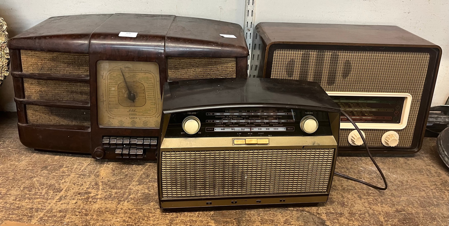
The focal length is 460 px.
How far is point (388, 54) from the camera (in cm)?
105.0
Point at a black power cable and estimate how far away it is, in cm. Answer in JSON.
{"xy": [370, 157], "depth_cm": 102.9}
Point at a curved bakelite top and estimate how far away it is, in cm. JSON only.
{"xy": [109, 24], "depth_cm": 107.2}
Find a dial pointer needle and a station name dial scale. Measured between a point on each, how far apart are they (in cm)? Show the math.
Dial pointer needle: at (129, 93), depth ≈ 103.2 cm
Station name dial scale: at (128, 94), depth ≈ 103.3 cm
Gap in the image plane ≈ 0.5 cm
Depth gap = 103.3 − 103.2 = 0.1 cm
Distance = √(gap in the image plane² + depth gap²) = √(0.5² + 0.1²) = 0.5 cm
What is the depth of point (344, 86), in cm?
107.1
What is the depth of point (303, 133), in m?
0.903
